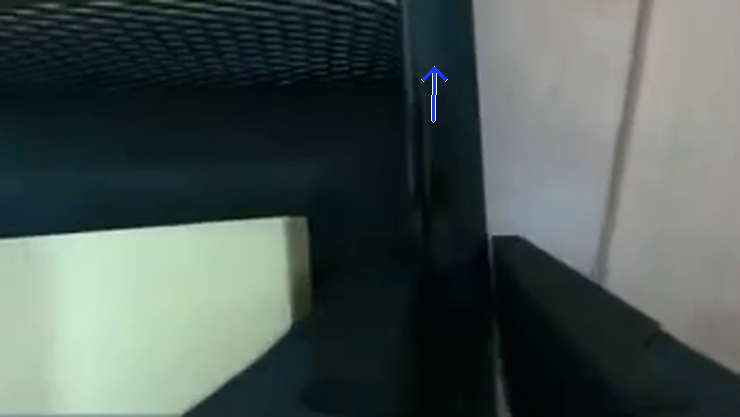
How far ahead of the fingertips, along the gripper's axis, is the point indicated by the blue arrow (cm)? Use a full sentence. To be level with the point indicated by the blue arrow, the gripper must still advance 0.9 cm.
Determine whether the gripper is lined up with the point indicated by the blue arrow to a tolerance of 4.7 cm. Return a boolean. true
